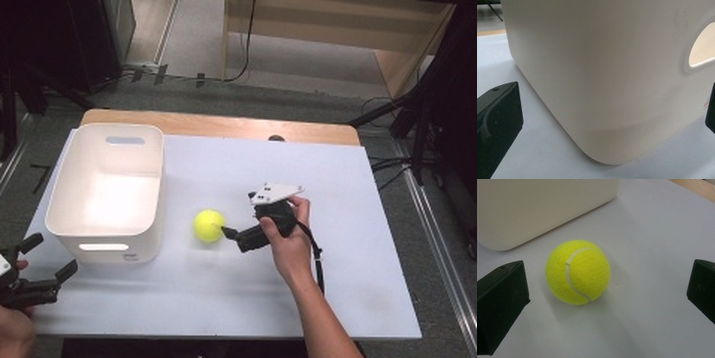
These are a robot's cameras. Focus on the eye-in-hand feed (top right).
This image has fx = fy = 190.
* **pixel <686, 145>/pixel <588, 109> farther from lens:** Pixel <686, 145>.
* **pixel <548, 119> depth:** 20.8 centimetres.
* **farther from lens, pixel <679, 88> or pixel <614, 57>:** Pixel <679, 88>.
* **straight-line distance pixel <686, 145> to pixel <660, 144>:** 2.6 centimetres.
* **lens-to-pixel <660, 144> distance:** 18.8 centimetres.
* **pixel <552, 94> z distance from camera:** 17.4 centimetres.
